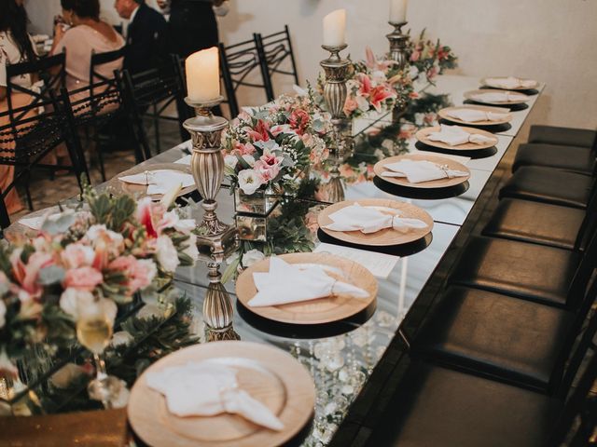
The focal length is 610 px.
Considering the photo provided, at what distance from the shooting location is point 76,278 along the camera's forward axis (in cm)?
93

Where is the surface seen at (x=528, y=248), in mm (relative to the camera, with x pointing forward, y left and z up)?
(2035, -772, -83)

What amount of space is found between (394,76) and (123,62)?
2.36 m

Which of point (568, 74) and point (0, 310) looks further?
point (568, 74)

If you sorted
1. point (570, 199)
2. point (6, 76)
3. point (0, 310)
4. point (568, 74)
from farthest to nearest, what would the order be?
point (568, 74) → point (6, 76) → point (570, 199) → point (0, 310)

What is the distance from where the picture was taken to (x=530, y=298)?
1.77 m

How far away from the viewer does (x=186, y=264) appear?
3.88 ft

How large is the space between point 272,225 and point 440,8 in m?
2.85

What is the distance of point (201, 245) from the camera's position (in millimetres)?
1482

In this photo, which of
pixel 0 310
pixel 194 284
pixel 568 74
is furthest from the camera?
pixel 568 74

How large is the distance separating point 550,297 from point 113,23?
463 centimetres

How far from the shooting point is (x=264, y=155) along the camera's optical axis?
1.55 metres

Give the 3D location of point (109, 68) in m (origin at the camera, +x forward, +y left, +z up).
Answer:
(4.04, 1.26, 1.03)

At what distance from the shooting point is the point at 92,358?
106cm

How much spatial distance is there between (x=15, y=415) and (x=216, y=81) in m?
0.79

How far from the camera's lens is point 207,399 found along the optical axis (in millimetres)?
899

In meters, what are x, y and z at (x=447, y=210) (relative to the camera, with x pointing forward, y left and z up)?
(1.71, -0.42, 0.04)

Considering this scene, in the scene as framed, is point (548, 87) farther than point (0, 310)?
Yes

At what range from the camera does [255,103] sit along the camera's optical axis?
4.90 metres

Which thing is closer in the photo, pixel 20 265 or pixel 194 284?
pixel 20 265

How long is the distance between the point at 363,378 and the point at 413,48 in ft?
8.33

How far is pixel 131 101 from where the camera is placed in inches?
94.0

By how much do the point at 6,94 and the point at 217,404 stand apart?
314cm
